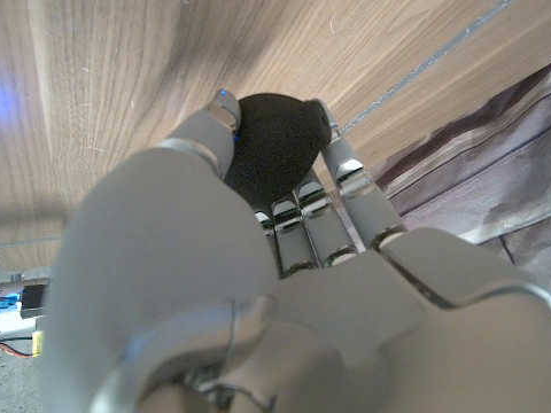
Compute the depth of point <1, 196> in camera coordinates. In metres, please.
0.324 m

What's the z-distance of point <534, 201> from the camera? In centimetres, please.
40.7 cm

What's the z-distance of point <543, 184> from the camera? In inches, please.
15.7 in

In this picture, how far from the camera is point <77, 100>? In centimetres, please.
22.4 cm

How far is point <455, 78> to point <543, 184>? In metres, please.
0.225 m

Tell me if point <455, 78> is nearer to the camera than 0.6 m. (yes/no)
Yes

